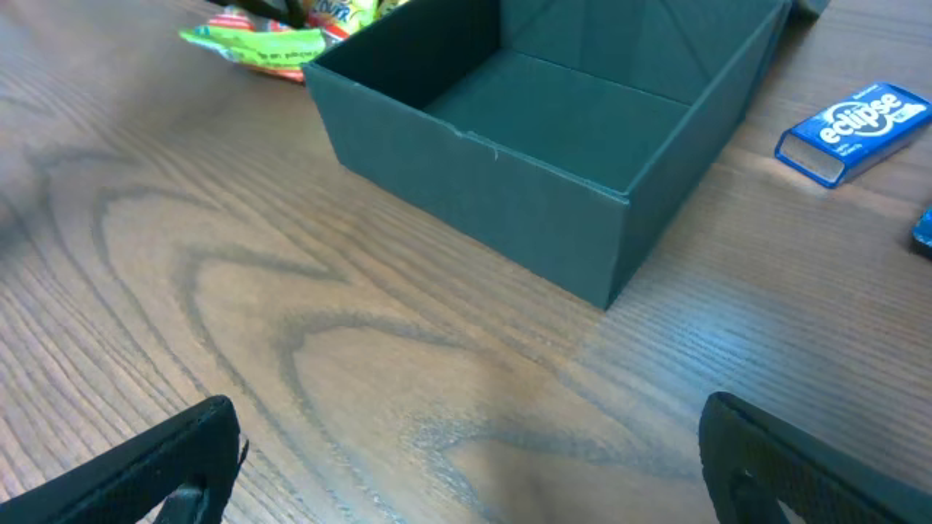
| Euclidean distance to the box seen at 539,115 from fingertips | 27.9 cm |
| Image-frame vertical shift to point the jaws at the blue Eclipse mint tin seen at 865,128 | Up |
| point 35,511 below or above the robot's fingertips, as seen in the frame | Below |
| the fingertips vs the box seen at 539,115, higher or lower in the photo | Lower |
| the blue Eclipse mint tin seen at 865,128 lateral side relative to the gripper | Right |
